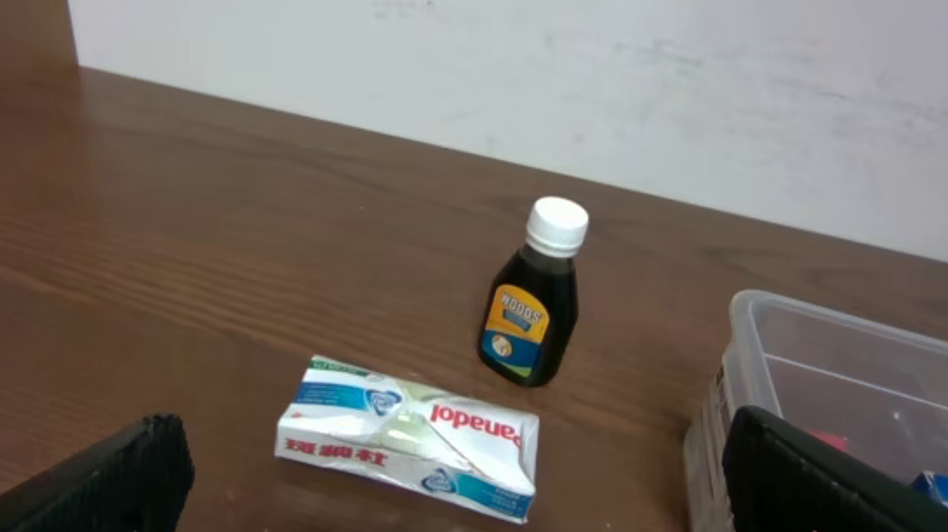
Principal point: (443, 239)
How is the small dark bottle positioned relative to the camera? Give its x, y, z in centimeters, where the axes are x right, y down, z forward.
[4.8, 4.3, 31.5]
